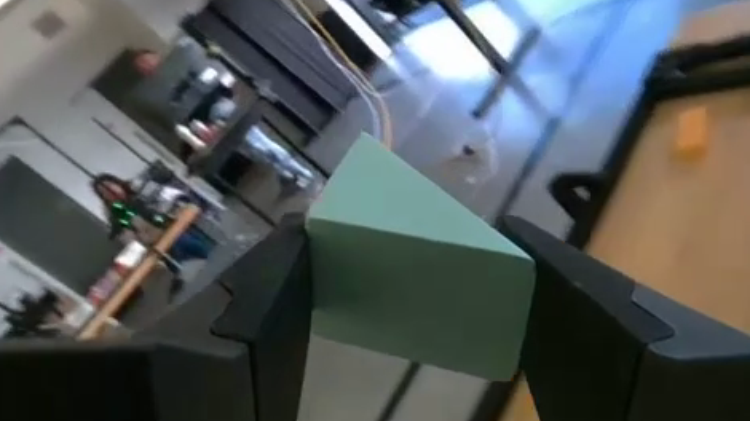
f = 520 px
Input: If the mint-green block at <422, 275> and the orange block at <691, 123> were packed in a box in reverse order from how the photo shows them, which side would the mint-green block at <422, 275> be on, left or right? Return JSON.
Output: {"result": "right"}
Input: Suppose scene points in front of the lens get negative z values. Which object's z is the minimum of the two, the orange block at <691, 123> or the mint-green block at <422, 275>? Return JSON.
Output: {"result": "the orange block"}
Input: In a top-to-bottom list of what's in the photo, would the mint-green block at <422, 275> be placed ahead of the orange block at <691, 123>? Return JSON.
Output: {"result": "no"}
Input: Suppose a depth sensor's output is colored so far things are bright and near things are dark. Which of the orange block at <691, 123> or the mint-green block at <422, 275> shows up darker? Return JSON.
Output: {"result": "the mint-green block"}
Input: If y grows downward from the top of the photo, does the orange block at <691, 123> have a bigger y than the mint-green block at <422, 275>? Return JSON.
Output: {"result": "no"}
